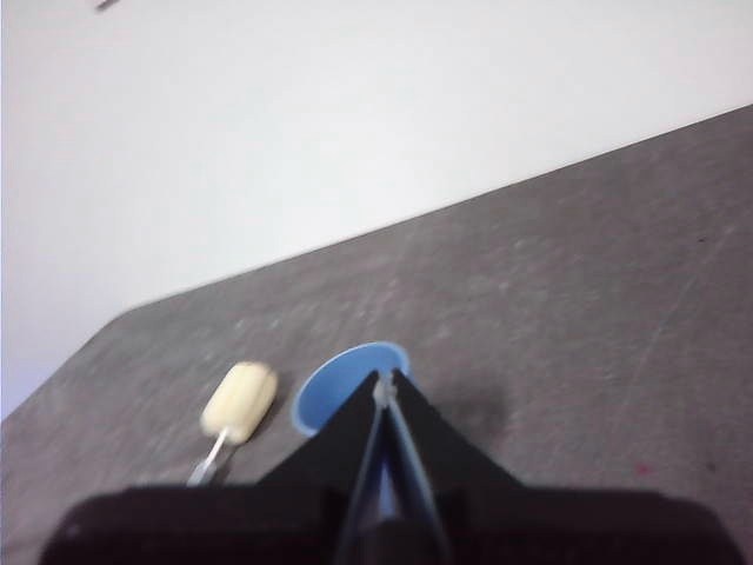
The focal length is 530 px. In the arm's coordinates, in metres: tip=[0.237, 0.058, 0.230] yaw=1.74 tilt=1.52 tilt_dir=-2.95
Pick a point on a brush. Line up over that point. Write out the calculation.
Brush: at (239, 404)
Going straight down, the gripper lands: below the picture
Offset right in the picture ≈ -0.217 m
Offset up in the picture ≈ 0.304 m
Picture right, in the arm's axes = (cos(yaw), sin(yaw)) = (cos(1.74), sin(1.74)) = (-0.168, 0.986)
Picture up, in the arm's axes = (-sin(yaw), cos(yaw)) = (-0.986, -0.168)
Move = offset right · picture right + offset up · picture up = -0.217 · (-0.168, 0.986) + 0.304 · (-0.986, -0.168) = (-0.263, -0.265) m
New position = tip + move = (0.237, 0.058) + (-0.263, -0.265) = (-0.026, -0.207) m
Length of the move = √((-0.263)² + (-0.265)²) = 0.373 m
Lined up before moving (within 0.02 m)? 0.373 ≥ 0.02, so no
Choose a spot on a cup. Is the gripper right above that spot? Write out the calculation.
Cup: at (341, 384)
Going straight down, the gripper lands: below the picture
Offset right in the picture ≈ -0.082 m
Offset up in the picture ≈ 0.204 m
Picture right, in the arm's axes = (cos(yaw), sin(yaw)) = (cos(1.74), sin(1.74)) = (-0.168, 0.986)
Picture up, in the arm's axes = (-sin(yaw), cos(yaw)) = (-0.986, -0.168)
Move = offset right · picture right + offset up · picture up = -0.082 · (-0.168, 0.986) + 0.204 · (-0.986, -0.168) = (-0.187, -0.115) m
New position = tip + move = (0.237, 0.058) + (-0.187, -0.115) = (0.050, -0.057) m
Length of the move = √((-0.187)² + (-0.115)²) = 0.220 m
Lined up (within 0.02 m)? 0.220 ≥ 0.02, so no
